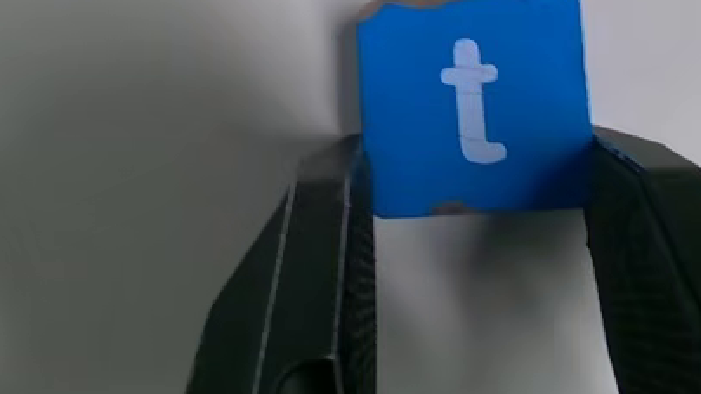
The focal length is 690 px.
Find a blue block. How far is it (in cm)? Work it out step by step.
Pixel: (474, 84)
Edges: (361, 114), (585, 92)
Apparent size = √((585 - 361)² + (114 - 92)²) = 225 px
Actual size ≈ 3.1 cm
Distance = focal length × actual size / apparent size = 690 × 3.1 / 225 = 9.5 cm
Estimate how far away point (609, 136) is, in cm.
9.3
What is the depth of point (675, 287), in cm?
6.5
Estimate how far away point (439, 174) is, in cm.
9.7
